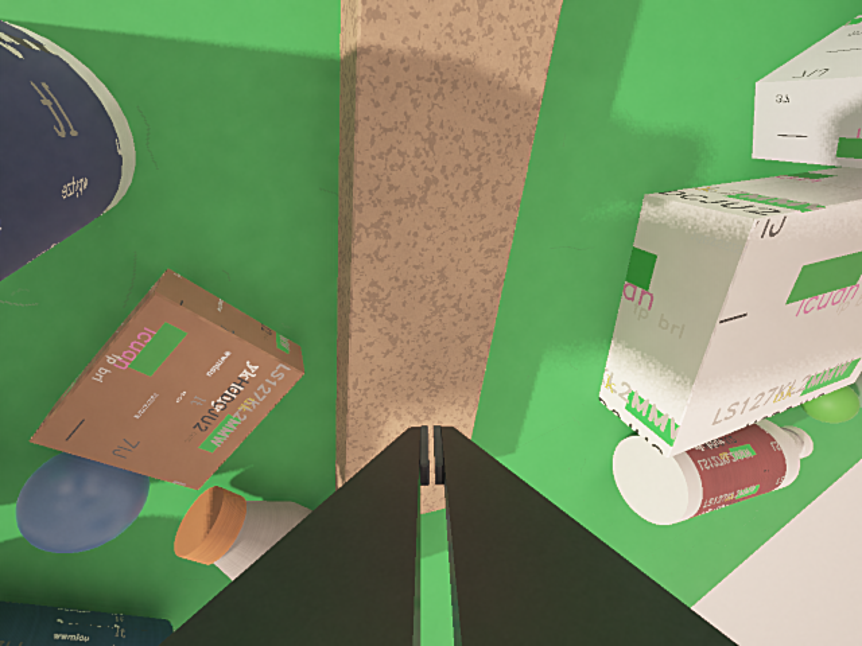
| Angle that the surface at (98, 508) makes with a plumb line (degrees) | 51 |
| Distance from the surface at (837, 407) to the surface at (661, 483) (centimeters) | 23.6 |
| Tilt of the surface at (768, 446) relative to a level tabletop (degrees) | 60 |
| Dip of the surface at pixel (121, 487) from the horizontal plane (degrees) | 64 |
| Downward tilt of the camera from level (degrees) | 55 |
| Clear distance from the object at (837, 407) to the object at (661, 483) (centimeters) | 3.4 |
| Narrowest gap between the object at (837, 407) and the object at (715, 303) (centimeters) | 10.8 |
